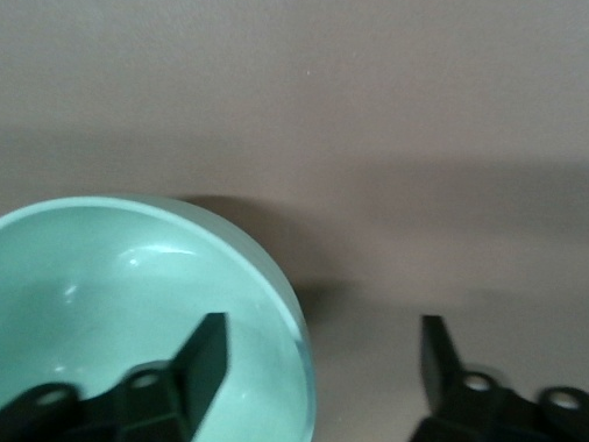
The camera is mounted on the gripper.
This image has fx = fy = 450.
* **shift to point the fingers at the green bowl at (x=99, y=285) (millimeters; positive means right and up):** (-99, 7)
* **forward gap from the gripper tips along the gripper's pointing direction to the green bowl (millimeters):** 29
